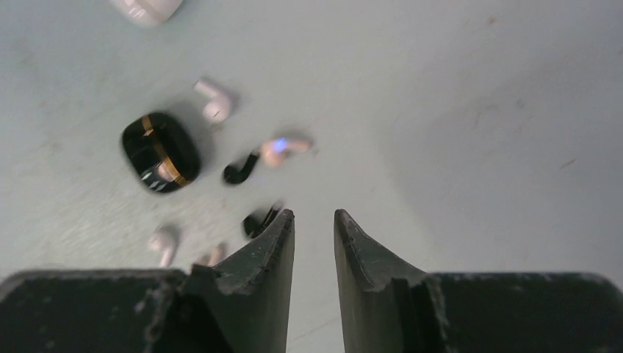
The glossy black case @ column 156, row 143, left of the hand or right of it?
left
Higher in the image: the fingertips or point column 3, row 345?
the fingertips
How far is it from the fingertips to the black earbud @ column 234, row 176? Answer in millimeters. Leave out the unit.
86
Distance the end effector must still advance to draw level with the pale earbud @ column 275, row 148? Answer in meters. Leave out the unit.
0.065
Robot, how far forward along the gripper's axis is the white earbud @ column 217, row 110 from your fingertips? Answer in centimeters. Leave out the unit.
8.2
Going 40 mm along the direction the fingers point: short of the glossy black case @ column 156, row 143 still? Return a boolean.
true
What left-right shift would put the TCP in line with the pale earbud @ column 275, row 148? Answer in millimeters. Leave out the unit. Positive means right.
-24
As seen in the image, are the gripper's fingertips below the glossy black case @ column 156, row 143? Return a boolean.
true
